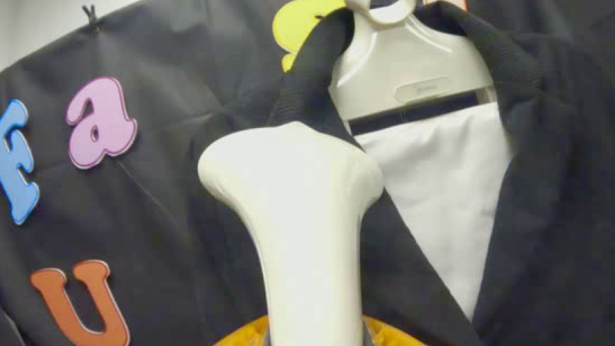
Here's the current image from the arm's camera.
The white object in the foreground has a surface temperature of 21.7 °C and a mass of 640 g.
Question: What's the z-distance of the spot at column 500, row 14 from the camera?
Answer: About 70.0 centimetres

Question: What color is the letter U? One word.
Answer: Orange

Question: What's the spatial distance between the spot located at column 305, row 271 and the spot located at column 561, row 215?
Answer: About 21.3 centimetres

Question: The spot located at column 443, row 203 is how far from the camera?
Answer: About 24.2 centimetres

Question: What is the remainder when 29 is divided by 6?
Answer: The remainder is 5.

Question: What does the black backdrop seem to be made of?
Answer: Dark cloth

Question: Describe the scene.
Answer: A smooth white object with a flared top stands in the foreground, and another white object is near the top with black shapes on either side of it. Behind them is a black backdrop decorated with colorful cutout letters. A pale wall shows in the upper left corner.

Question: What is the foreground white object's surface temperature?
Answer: Its surface temperature is 21.7 °C.

